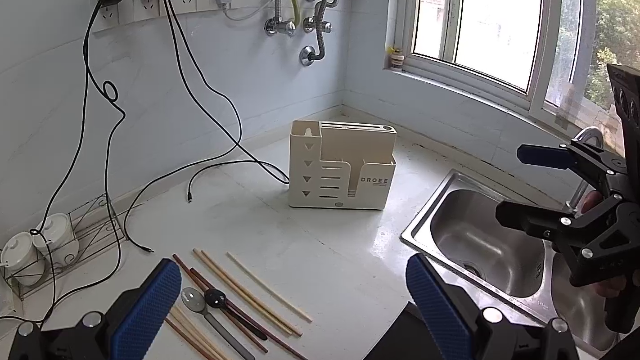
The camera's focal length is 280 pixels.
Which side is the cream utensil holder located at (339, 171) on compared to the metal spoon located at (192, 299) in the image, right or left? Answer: right
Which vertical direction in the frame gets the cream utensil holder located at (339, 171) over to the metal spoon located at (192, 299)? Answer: down
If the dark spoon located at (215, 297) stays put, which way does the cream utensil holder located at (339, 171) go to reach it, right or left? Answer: left
